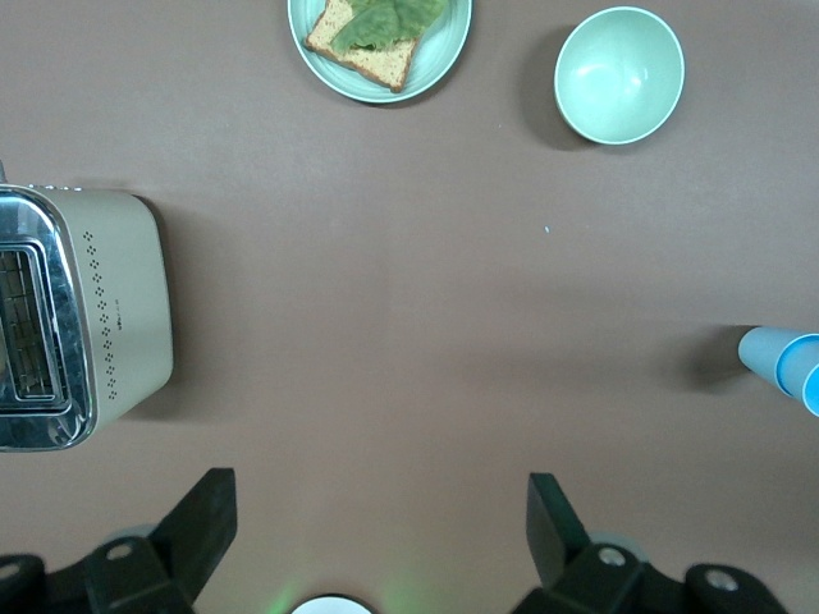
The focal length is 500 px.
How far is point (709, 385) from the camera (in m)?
0.635
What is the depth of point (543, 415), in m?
0.646
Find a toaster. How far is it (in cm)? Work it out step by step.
Location: (86, 344)
Opposite edges: (86, 189), (86, 438)
Size in pixels = 438 - 189 = 249 px
True size ~ 24.8 cm
Distance from the camera = focal length * true size / size in pixels = 500 * 24.8 / 249 = 49.8 cm
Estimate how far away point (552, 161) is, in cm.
58.2
